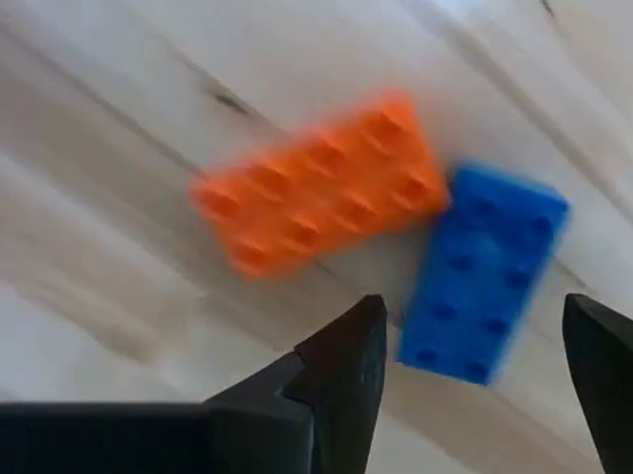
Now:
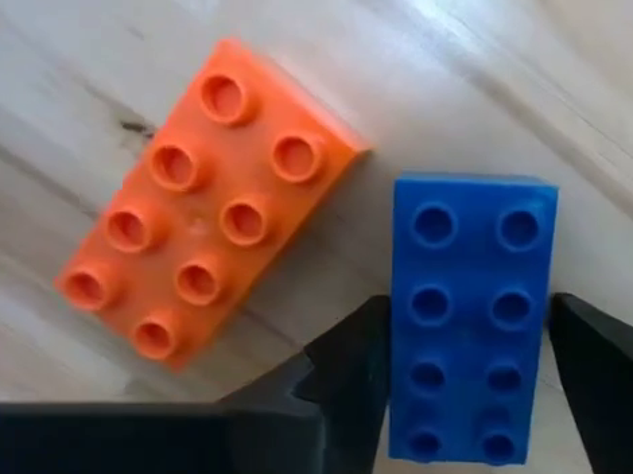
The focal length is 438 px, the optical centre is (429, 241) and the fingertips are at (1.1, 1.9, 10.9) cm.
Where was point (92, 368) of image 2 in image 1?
[172, 281]
